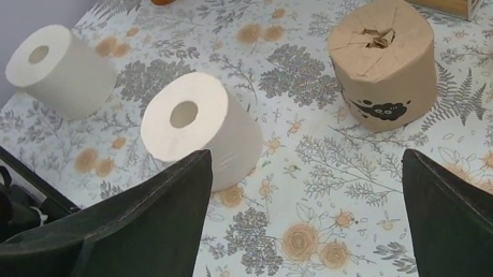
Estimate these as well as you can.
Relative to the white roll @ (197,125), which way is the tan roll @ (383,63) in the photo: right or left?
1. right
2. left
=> 1
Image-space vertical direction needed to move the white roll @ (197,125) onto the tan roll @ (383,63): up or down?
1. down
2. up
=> 2
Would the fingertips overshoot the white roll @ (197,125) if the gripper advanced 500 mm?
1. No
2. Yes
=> 2
